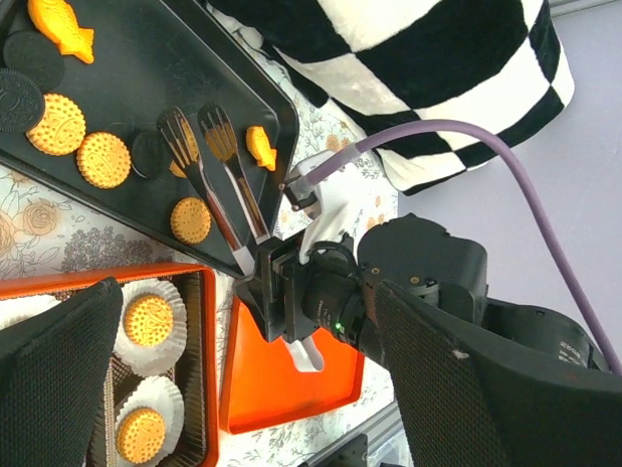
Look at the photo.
- Someone wants to drag the small orange cookie near (x=139, y=436) to the dark cookie near (x=9, y=102). Do they drag it right or left in the picture?
= left
- Euclidean distance to the gripper's fingertips: which is smaller, that of the black tray near (x=172, y=61) or that of the round cookie near (x=104, y=159)? Name the object.
= round cookie
- What vertical direction in the picture is the small orange cookie near (x=139, y=436) from the black tray near (x=172, y=61), up or down?
= down
- For moving the dark cookie near (x=9, y=102) to the small orange cookie near (x=139, y=436), state the direction in the image: up or down.
= down
